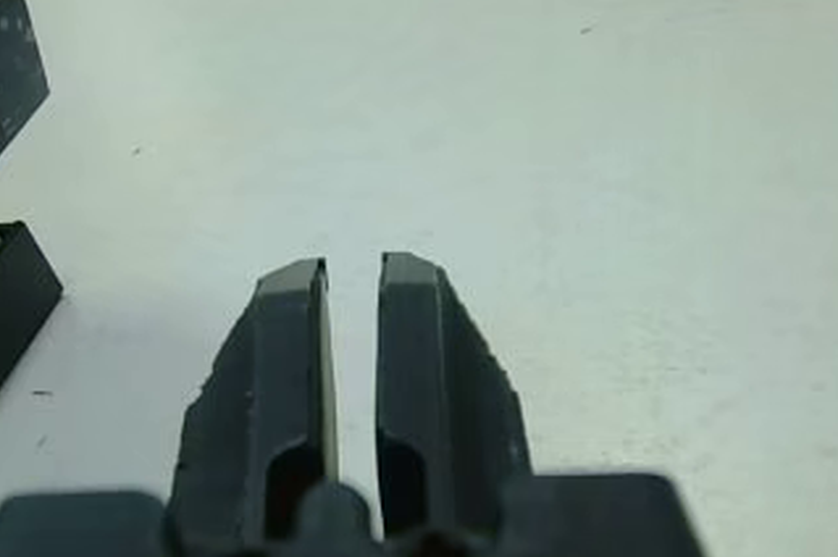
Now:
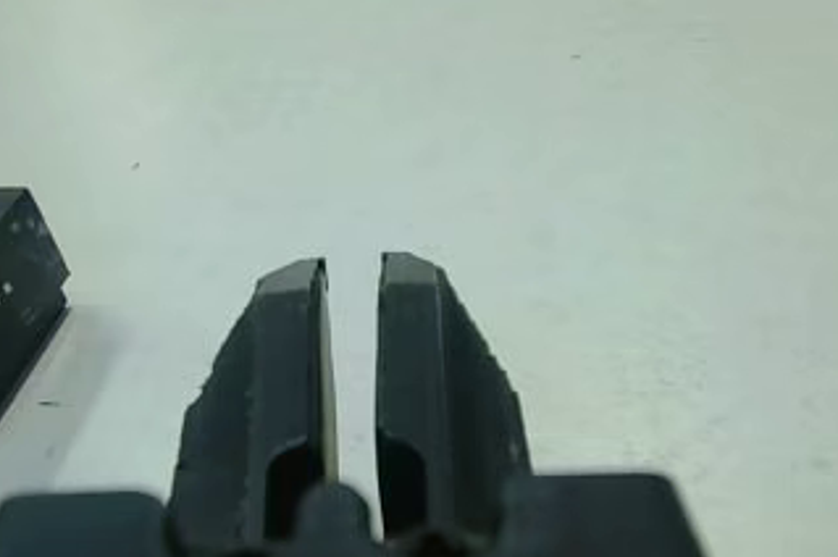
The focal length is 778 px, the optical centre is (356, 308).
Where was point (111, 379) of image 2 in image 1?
[105, 367]
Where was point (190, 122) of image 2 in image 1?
[192, 106]
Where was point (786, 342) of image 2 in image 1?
[797, 325]
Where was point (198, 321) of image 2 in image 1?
[193, 308]
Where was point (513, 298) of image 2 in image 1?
[513, 281]
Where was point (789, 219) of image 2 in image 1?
[803, 196]
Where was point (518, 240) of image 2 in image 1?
[521, 221]
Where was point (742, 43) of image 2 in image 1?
[759, 14]
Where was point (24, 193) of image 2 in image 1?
moved
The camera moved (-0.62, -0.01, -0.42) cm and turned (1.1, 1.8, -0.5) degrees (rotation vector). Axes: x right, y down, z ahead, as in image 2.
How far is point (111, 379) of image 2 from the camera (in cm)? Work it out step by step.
In image 1: (105, 367)
Lens distortion: small
Without the rotation = (105, 367) rotated by (-1.1, -1.8, 0.5) degrees = (77, 380)
Shift in x = 77 − 111 = -34 px
Pixels from centre = 77 − 356 = -279 px
Depth = (focal length × move right − pixels from centre × move ahead) / shift = (778 × (-0.62) − (-279) × (-0.42)) / (-34) = (-482.36 − 117.18) / (-34) = -599.54 / (-34) = 17.6 cm
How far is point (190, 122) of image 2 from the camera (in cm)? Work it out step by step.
In image 1: (192, 106)
Lens distortion: small
Without the rotation = (192, 106) rotated by (-1.1, -1.8, 0.5) degrees = (169, 119)
Shift in x = 169 − 190 = -21 px
Pixels from centre = 169 − 356 = -187 px
Depth = (focal length × move right − pixels from centre × move ahead) / shift = (778 × (-0.62) − (-187) × (-0.42)) / (-21) = (-482.36 − 78.54) / (-21) = -560.9 / (-21) = 26.7 cm
